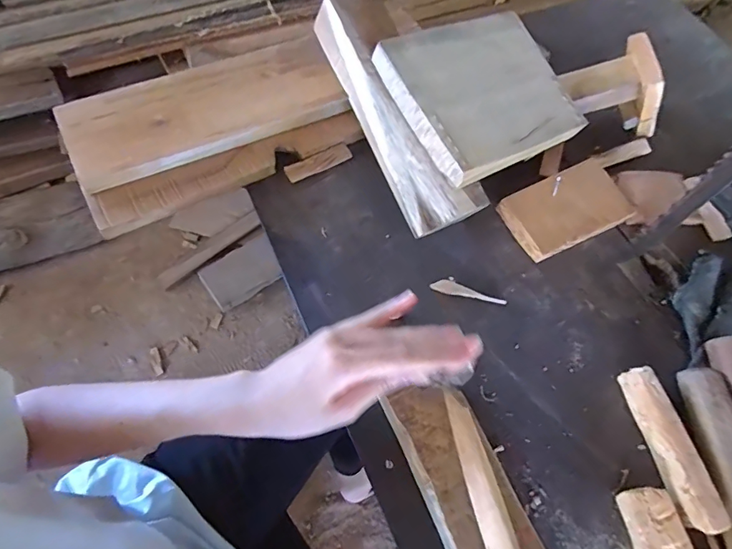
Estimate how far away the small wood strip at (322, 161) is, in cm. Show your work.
Endpoints: (286, 176), (349, 150)
Physical span ≈ 6.8 cm
Apparent span = √((349 - 286)² + (176 - 150)²) = 68 px
Focal length ≈ 450 px
Distance from the camera = focal length × physical span / apparent span = 450 × 6.8 / 68 = 45.0 cm
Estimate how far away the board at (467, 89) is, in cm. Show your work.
Endpoints: (438, 26), (519, 162)
Physical span ≈ 14.8 cm
Apparent span = √((519 - 438)² + (162 - 26)²) = 158 px
Distance from the camera = focal length × physical span / apparent span = 450 × 14.8 / 158 = 42.2 cm
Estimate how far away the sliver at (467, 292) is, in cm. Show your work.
Endpoints: (431, 283), (506, 301)
Physical span ≈ 6.9 cm
Apparent span = √((506 - 431)² + (301 - 283)²) = 77 px
Distance from the camera = focal length × physical span / apparent span = 450 × 6.9 / 77 = 40.3 cm
